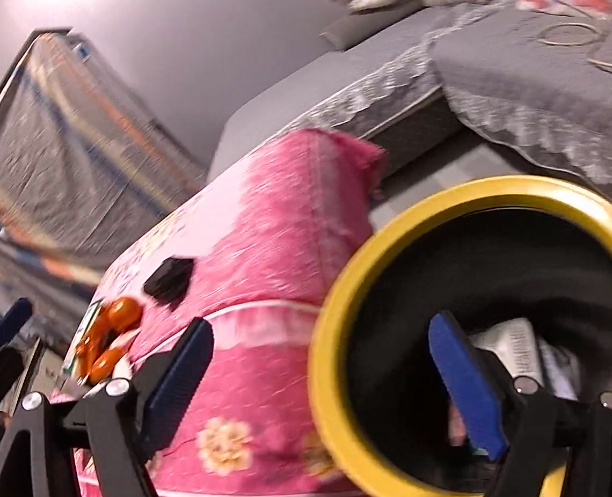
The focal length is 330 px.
Quick one: depth of the surface at <135, 216>?
(A) 567 centimeters (B) 302 centimeters (C) 161 centimeters
C
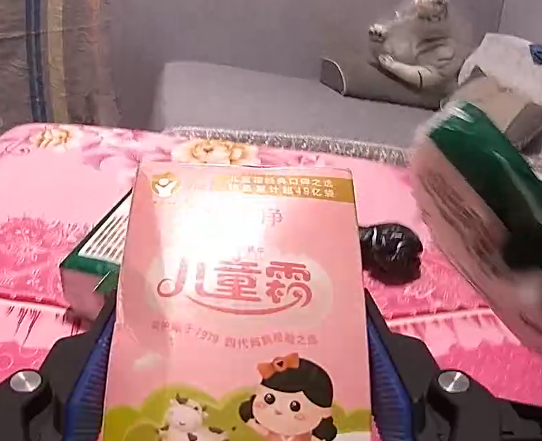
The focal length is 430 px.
Quick one: depth of the surface at <271, 280>?
(A) 6 centimeters (B) 3 centimeters (C) 10 centimeters (D) 2 centimeters
C
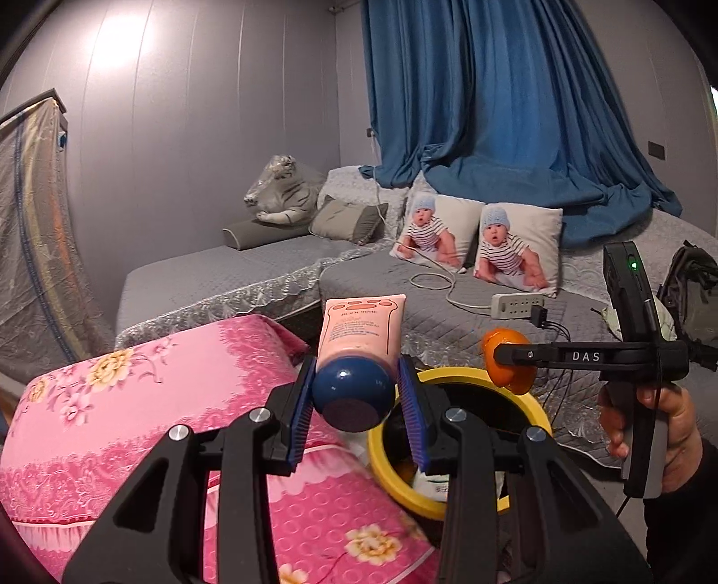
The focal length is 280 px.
Quick one: depth of the surface at <308, 281>?
(A) 266 centimeters (B) 27 centimeters (C) 59 centimeters (D) 125 centimeters
D
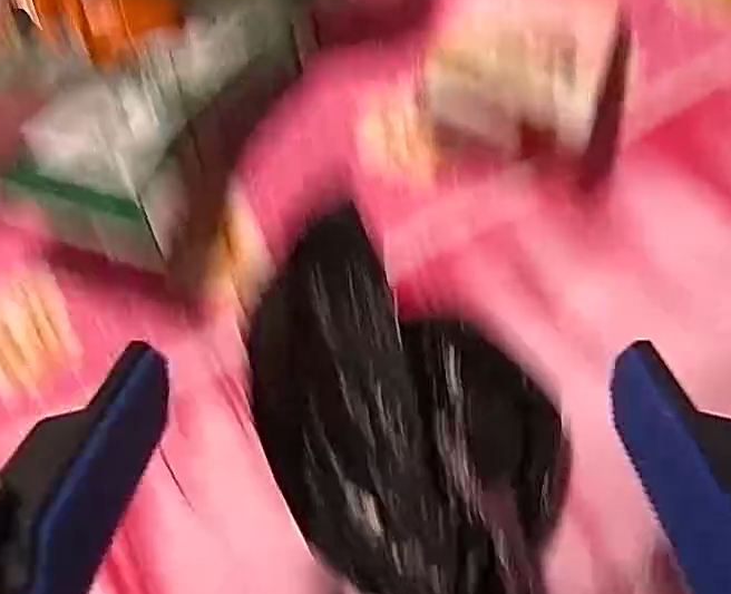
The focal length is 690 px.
Quick one: depth of the surface at <566, 317>?
(A) 20 centimeters (B) 10 centimeters
A
